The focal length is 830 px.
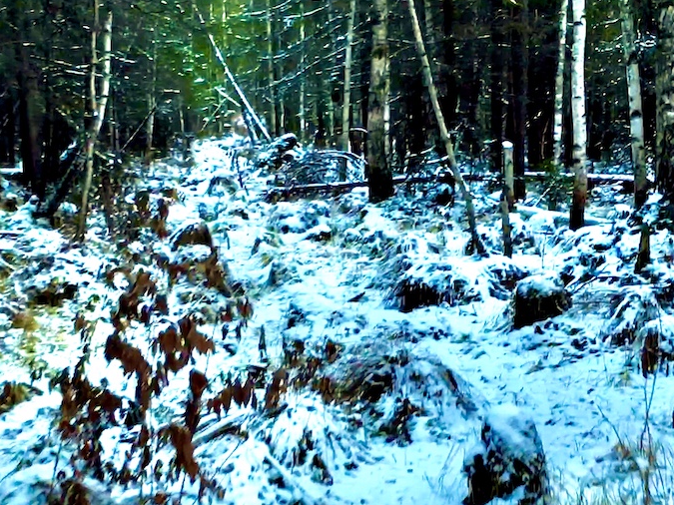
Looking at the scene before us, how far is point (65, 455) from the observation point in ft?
15.7

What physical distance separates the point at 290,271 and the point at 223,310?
8.26 feet

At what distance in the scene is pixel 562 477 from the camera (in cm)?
549

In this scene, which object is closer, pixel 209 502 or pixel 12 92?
pixel 209 502

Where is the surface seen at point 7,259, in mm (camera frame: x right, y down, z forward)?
(-4443, 96, 10799)

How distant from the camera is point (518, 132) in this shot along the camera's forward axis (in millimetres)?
20697

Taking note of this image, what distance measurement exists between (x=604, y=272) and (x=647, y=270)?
2.48ft

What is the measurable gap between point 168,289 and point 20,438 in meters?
4.73

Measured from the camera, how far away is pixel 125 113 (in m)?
24.9

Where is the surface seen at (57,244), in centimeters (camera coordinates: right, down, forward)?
(-431, -14, 1245)

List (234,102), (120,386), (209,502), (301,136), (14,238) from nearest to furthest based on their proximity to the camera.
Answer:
1. (209,502)
2. (120,386)
3. (14,238)
4. (234,102)
5. (301,136)

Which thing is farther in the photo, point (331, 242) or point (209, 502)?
point (331, 242)

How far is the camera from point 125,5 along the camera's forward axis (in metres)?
13.6

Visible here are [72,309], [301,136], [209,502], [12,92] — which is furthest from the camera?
[301,136]

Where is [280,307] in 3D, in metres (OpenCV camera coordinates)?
(-0.72, 0.69, 10.40)

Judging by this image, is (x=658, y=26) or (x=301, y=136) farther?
(x=301, y=136)

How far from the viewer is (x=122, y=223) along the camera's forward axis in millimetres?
14425

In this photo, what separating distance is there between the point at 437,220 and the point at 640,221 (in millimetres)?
3987

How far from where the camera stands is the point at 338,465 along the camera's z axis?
231 inches

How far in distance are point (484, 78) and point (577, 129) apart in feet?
46.2

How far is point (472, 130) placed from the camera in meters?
24.2

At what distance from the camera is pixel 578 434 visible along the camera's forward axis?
6316 millimetres

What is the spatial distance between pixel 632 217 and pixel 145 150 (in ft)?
61.5
